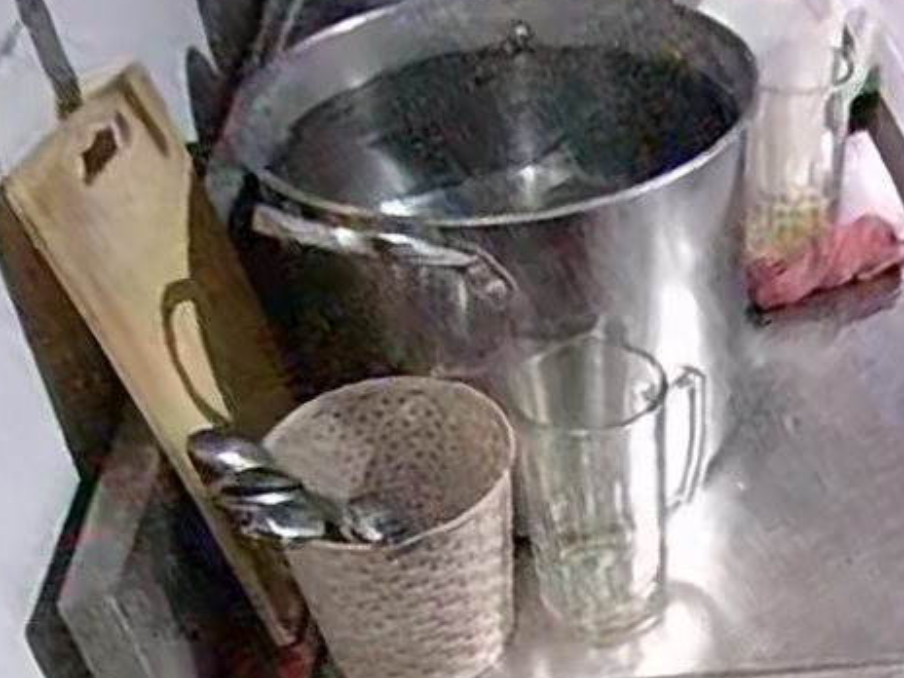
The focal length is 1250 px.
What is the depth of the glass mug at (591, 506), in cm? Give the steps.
Edge pixels: (602, 333), (602, 642)
Physical span ≈ 18.3 cm
Apparent span = 642 - 333 = 309 px
Depth = focal length × physical span / apparent span = 1250 × 18.3 / 309 = 74.0 cm
